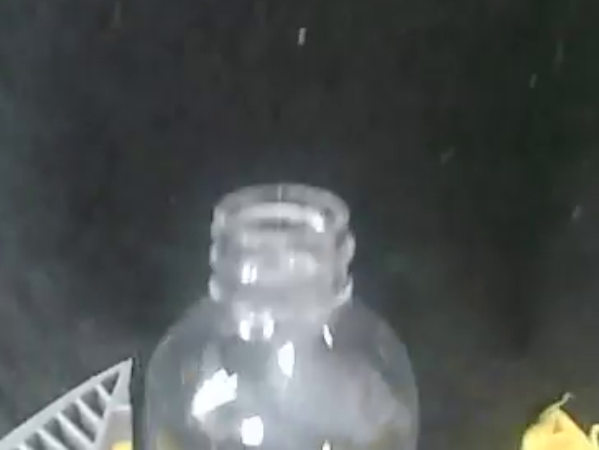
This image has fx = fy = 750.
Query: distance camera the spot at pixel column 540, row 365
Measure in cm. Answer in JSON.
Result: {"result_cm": 14}
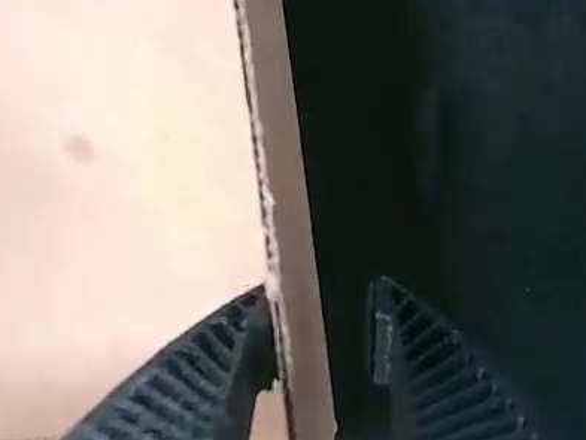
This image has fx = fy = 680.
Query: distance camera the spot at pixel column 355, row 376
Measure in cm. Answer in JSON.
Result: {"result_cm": 16}
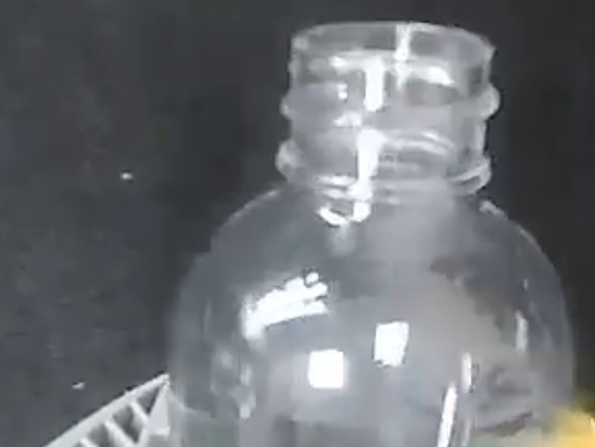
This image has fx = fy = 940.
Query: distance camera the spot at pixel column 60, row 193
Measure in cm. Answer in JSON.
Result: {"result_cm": 12}
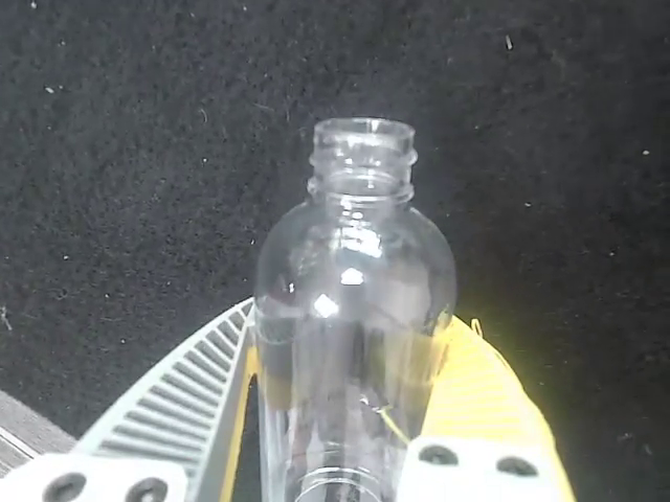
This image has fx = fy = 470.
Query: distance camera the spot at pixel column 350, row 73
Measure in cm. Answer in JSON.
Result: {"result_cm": 13}
